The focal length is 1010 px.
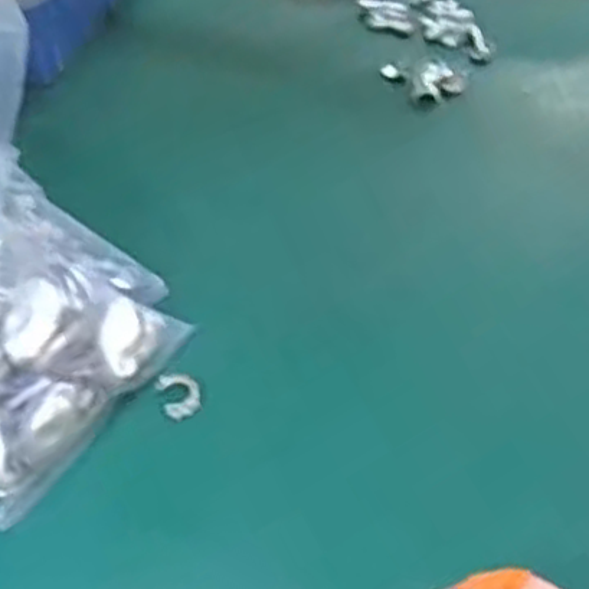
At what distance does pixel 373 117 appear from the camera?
0.694 m

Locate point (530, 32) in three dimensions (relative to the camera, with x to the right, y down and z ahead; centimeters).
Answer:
(18.3, -20.3, 78.2)

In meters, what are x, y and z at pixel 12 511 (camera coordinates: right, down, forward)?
(-0.130, 0.100, 0.471)

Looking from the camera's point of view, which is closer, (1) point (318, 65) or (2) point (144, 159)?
(2) point (144, 159)

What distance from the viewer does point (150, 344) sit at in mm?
533

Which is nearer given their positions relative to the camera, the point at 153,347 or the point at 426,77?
the point at 153,347

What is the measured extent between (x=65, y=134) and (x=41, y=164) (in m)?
0.026

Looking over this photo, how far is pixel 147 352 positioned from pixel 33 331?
7.1cm

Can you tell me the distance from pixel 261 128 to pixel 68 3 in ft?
0.605

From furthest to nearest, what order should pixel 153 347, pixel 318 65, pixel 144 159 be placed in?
pixel 318 65 > pixel 144 159 > pixel 153 347

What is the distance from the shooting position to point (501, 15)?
0.779 m

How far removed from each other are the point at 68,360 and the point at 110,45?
338 millimetres

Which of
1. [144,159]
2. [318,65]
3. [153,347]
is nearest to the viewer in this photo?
[153,347]

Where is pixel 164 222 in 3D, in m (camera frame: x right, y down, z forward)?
(-0.076, -0.042, 0.600)

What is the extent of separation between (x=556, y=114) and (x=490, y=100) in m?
0.048

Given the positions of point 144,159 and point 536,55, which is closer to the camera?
point 144,159

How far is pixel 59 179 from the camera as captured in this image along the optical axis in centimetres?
62.6

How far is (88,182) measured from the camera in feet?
2.037

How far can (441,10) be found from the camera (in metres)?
0.768

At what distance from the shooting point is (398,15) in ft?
2.536

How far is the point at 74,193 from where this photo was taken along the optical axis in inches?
24.38

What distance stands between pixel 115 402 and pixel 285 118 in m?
0.235

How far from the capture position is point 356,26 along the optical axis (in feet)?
2.527
